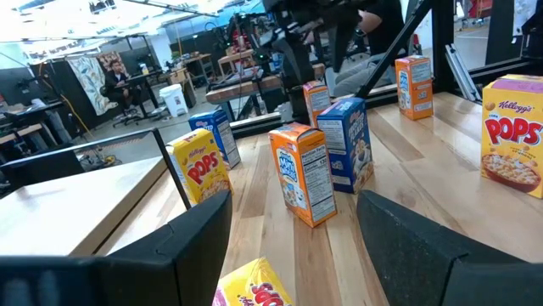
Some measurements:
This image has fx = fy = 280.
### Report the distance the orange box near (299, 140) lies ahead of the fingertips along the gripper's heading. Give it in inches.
Around 8.1in forward.

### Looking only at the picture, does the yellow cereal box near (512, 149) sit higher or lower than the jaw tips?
The yellow cereal box near (512, 149) is higher in the picture.

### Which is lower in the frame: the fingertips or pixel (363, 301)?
In the frame, pixel (363, 301) appears lower than the fingertips.

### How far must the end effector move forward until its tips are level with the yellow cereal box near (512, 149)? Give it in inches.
8.0in from the fingertips.

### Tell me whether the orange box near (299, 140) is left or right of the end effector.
Looks like right.

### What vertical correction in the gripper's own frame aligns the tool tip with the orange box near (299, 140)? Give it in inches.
You'd move 1.4in down.

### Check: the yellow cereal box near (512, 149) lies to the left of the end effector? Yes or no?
no

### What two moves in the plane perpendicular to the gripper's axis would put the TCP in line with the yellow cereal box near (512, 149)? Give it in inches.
Move 10.4in right and 1.8in down.

